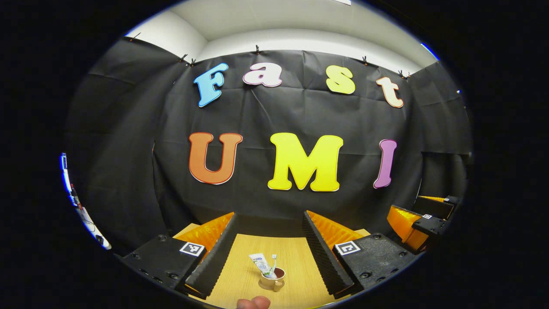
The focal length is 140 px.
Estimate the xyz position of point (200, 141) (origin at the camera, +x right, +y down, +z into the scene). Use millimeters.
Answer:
(-367, -75, 617)

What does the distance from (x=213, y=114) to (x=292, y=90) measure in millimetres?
428

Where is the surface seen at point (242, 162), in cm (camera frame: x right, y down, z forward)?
(-14.3, 4.0, 60.5)

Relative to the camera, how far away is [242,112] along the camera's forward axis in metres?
0.633

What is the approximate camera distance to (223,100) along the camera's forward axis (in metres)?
0.641

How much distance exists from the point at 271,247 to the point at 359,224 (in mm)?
489

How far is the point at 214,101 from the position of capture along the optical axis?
642mm

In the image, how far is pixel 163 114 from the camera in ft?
1.920

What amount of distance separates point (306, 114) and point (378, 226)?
872 millimetres

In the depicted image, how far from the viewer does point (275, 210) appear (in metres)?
0.578

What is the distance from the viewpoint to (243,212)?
576 mm

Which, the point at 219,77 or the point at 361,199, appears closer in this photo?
the point at 361,199

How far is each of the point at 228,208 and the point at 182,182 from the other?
0.292 meters

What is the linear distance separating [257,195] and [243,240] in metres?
0.284

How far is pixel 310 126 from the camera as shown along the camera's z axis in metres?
0.608

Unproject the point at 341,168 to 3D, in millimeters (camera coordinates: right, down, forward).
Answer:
(312, 75, 587)

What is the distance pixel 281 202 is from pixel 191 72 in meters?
1.071

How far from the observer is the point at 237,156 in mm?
608

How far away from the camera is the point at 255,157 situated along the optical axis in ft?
1.995
